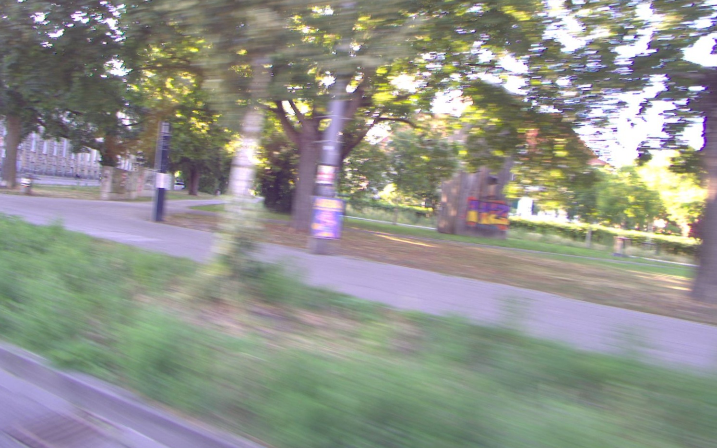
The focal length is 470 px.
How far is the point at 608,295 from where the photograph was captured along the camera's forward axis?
955 centimetres

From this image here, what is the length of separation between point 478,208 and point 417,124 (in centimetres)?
739

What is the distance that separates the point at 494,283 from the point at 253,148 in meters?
6.15

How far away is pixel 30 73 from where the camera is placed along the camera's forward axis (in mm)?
12641

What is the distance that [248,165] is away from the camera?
212 inches

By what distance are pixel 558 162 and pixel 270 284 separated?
12373 millimetres

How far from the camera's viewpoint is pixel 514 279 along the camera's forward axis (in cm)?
1052

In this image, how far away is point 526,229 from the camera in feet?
142

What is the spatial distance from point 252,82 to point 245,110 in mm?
305

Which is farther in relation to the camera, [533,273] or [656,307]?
[533,273]

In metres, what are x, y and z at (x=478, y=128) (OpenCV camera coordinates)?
(4.37, -3.37, 17.59)

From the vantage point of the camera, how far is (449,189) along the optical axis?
1125 inches

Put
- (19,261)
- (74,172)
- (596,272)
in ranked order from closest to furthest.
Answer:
(19,261) < (596,272) < (74,172)

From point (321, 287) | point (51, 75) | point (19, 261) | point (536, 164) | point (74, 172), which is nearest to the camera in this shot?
point (19, 261)

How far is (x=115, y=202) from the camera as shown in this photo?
2031cm

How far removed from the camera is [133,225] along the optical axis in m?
12.2

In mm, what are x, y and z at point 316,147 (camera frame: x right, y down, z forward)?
(-1322, -2323, 14788)

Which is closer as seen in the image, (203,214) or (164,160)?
(164,160)

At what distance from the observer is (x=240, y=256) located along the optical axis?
5.24 meters

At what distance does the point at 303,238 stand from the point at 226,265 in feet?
28.9

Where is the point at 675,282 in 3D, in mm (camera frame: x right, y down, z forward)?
(9387, 1666, 14752)

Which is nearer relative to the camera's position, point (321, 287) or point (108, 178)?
point (321, 287)

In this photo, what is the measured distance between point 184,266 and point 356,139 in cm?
1812
